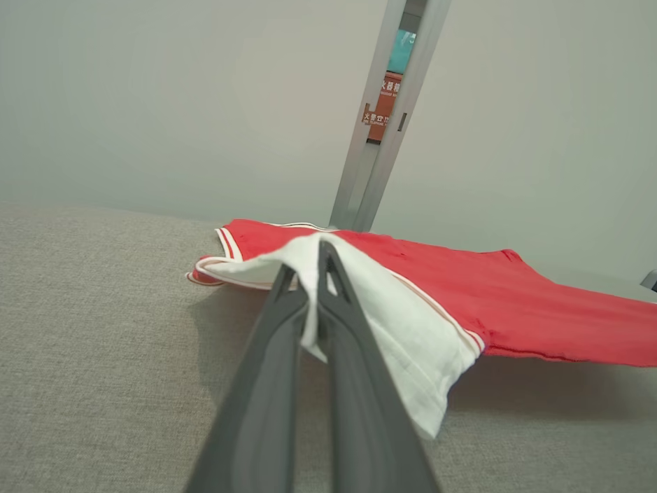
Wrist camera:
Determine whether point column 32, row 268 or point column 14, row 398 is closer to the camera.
Point column 14, row 398.
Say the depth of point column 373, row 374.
66 millimetres.
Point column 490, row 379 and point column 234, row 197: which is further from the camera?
Point column 234, row 197.
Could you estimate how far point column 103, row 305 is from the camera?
238 millimetres.
